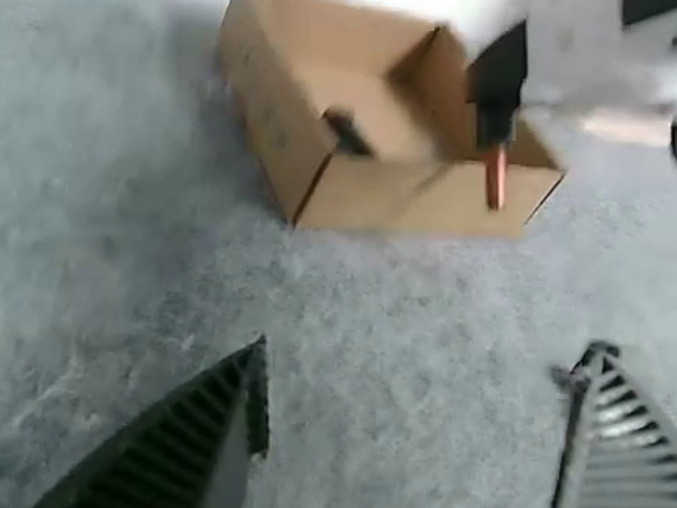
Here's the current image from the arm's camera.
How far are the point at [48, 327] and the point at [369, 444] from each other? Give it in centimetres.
About 12 centimetres.
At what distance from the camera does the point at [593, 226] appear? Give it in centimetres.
Roughly 45 centimetres from the viewpoint.
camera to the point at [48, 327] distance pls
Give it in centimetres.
I'd say 24 centimetres.
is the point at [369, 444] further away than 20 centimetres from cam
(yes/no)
Yes.
